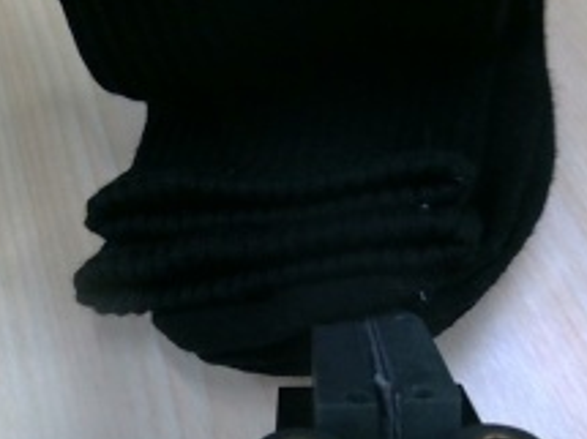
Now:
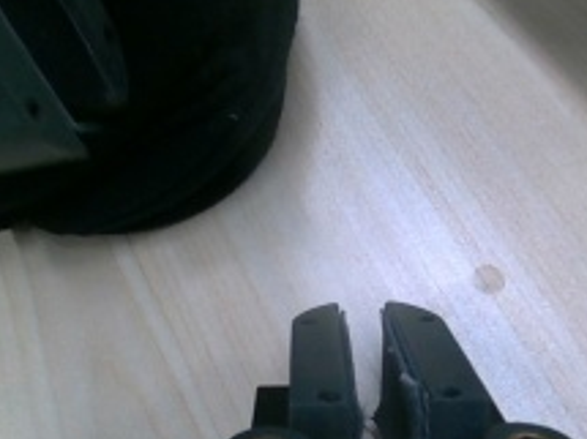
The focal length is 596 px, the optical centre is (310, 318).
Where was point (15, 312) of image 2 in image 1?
hidden
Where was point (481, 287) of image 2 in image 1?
out of view
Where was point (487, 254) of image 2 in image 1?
out of view
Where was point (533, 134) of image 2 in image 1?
out of view
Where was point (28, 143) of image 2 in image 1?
moved
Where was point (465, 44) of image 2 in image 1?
out of view
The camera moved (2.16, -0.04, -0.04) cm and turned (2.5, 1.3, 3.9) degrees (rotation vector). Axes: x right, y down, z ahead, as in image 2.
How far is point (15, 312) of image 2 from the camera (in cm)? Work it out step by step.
Same point in image 1: hidden, so can't triangulate
Depth by eye ≈ 13.4 cm
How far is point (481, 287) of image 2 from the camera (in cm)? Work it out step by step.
Same point in image 1: out of view, so can't triangulate
Depth by eye ≈ 12.0 cm
